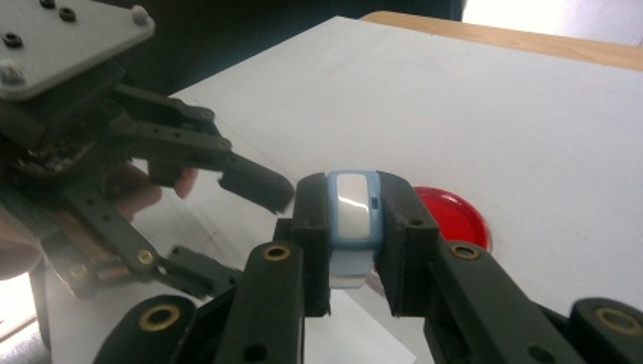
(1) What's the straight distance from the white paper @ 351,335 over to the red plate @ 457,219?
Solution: Roughly 96 mm.
